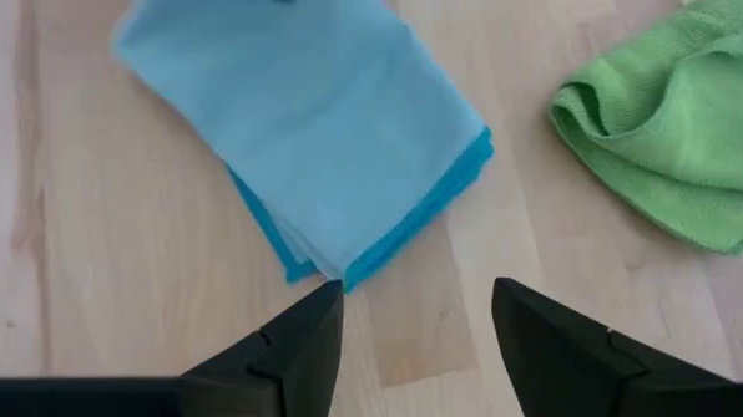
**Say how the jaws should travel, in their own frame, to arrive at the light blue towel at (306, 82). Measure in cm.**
left by 4.5 cm, up by 5.2 cm and forward by 11.0 cm

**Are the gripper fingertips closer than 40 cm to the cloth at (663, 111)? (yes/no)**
yes

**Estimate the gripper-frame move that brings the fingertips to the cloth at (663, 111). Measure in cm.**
right by 13.0 cm, up by 3.9 cm and forward by 10.9 cm

